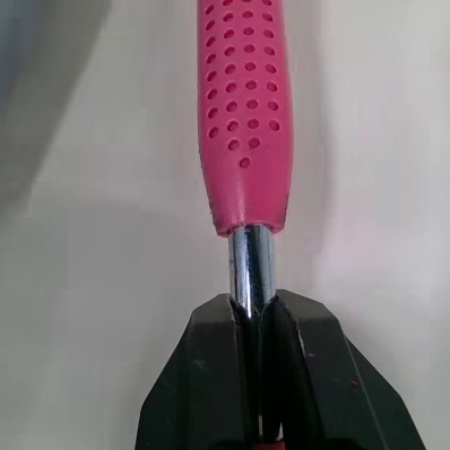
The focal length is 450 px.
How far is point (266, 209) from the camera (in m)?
0.095
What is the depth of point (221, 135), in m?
0.099
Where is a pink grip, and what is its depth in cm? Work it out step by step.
Pixel: (244, 112)
Edges: (198, 118), (292, 117)
Span in the image = sqrt((292 - 198)^2 + (118 - 117)^2) = 94 px
Actual span ≈ 2.2 cm
Distance from the camera = focal length * actual span / span in the image = 450 * 2.2 / 94 = 10.5 cm
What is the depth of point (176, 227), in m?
0.124
